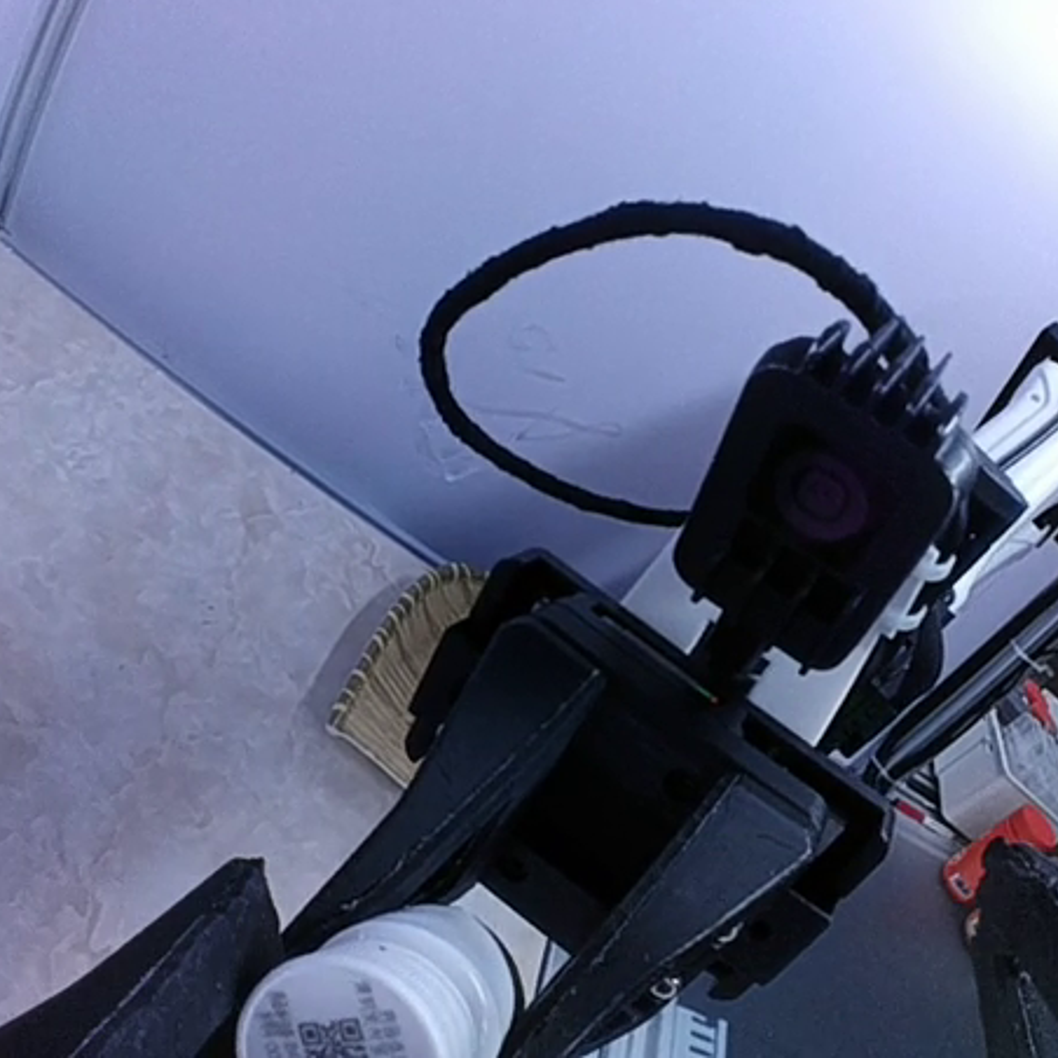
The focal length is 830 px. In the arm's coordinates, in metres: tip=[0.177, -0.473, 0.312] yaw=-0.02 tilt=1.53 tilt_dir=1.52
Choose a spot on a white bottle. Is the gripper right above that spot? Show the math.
White bottle: at (415, 981)
Spot straight below the gripper: (528, 978)
Offset right in the image ≈ -0.023 m
Offset up in the image ≈ -0.014 m
Image right, in the arm's axes = (cos(yaw), sin(yaw)) = (cos(-0.02), sin(-0.02)) = (1.000, -0.020)
Image up, in the arm's axes = (-sin(yaw), cos(yaw)) = (0.020, 1.000)
Move = offset right × image right + offset up × image up = -0.023 × (1.000, -0.020) + (-0.014) × (0.020, 1.000) = (-0.023, -0.014) m
New position = tip + move = (0.177, -0.473) + (-0.023, -0.014) = (0.154, -0.487) m
Length of the move = √((-0.023)² + (-0.014)²) = 0.027 m
Lined up (within 0.02 m)? 0.027 ≥ 0.02, so no
